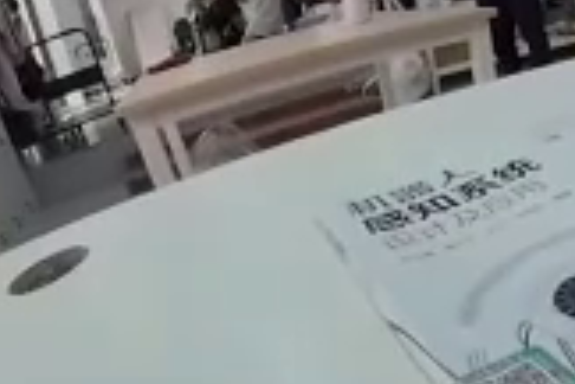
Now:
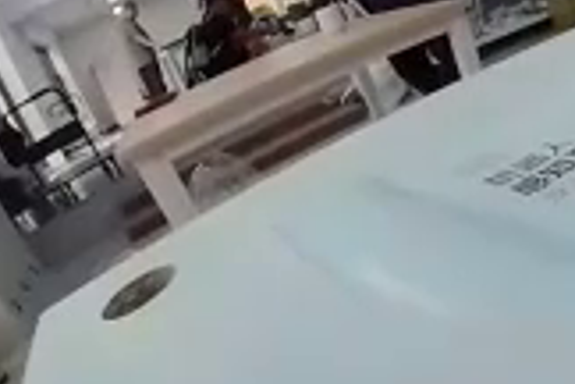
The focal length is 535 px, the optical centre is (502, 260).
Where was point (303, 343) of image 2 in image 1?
[150, 370]
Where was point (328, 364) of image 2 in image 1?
out of view
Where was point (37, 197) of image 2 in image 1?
[46, 134]
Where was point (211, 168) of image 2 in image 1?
[217, 136]
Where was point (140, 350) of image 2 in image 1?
[24, 334]
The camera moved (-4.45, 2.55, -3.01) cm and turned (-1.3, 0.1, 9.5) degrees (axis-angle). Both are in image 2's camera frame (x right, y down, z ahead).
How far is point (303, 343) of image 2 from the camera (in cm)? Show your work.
In image 1: (150, 370)
Lens distortion: too large to triangulate
Depth by eye ≈ 21.5 cm
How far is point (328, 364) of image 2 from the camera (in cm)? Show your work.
In image 1: out of view, so can't triangulate
Depth by eye ≈ 19.8 cm
